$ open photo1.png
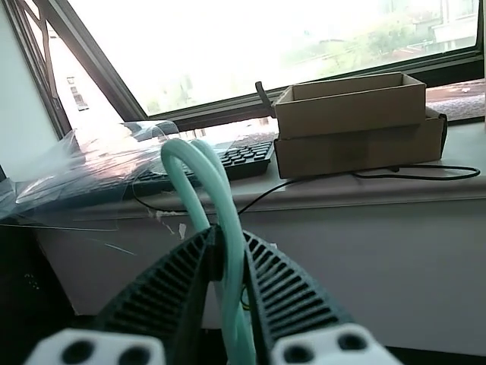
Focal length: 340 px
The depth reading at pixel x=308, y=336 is 0.078 m.
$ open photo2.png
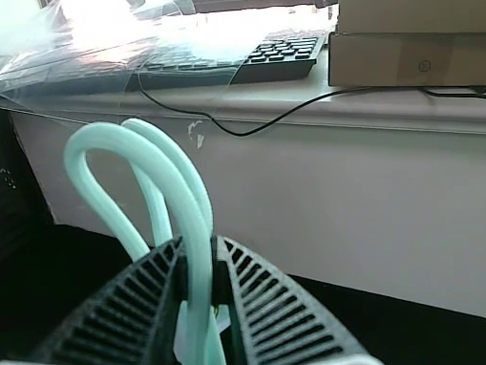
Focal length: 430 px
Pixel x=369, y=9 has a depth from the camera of 0.354 m.
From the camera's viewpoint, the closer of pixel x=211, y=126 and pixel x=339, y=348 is pixel x=339, y=348.
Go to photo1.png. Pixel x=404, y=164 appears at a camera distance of 0.378 m.
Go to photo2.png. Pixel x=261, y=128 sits 0.435 m from the camera.
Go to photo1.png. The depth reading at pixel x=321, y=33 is 0.676 m.
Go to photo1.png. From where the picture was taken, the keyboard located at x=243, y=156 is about 0.469 m away.
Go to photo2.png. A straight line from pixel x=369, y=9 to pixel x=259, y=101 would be 0.126 m long.
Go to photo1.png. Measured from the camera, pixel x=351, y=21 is 0.651 m away.
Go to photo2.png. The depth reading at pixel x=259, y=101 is 0.424 m.
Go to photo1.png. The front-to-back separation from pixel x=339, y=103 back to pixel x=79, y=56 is 0.358 m.
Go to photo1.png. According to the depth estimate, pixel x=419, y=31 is 0.632 m from the camera.
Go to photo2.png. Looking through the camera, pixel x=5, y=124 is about 0.650 m away.
